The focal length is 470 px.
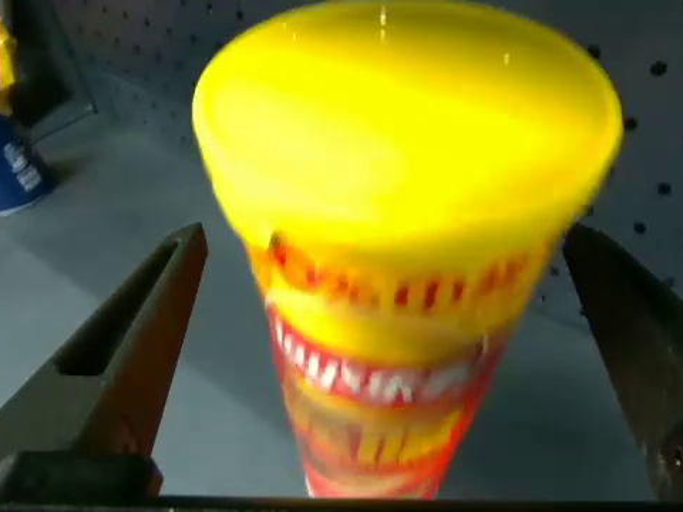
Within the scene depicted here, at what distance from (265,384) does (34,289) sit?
0.181m

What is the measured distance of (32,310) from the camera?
312mm

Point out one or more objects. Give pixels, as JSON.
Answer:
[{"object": "can", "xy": [392, 356]}]

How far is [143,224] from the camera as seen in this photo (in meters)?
0.368

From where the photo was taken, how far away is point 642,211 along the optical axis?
0.236 m

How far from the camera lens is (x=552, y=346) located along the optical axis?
0.936 feet

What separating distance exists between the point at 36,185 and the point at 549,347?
39.5 cm

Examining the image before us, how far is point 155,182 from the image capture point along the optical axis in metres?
0.402

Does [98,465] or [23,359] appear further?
[23,359]

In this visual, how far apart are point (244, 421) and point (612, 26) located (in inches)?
10.37

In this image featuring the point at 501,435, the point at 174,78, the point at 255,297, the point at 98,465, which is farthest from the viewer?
the point at 174,78

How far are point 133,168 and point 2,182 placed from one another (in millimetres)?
96

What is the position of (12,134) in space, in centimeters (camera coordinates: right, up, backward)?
(-23.9, 8.8, -34.4)

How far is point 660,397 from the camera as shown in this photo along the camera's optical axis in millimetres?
83

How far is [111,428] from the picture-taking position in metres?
0.077

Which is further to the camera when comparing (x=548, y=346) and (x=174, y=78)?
(x=174, y=78)

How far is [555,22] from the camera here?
0.211 m

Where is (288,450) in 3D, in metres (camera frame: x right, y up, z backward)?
(-0.028, -0.103, -0.249)
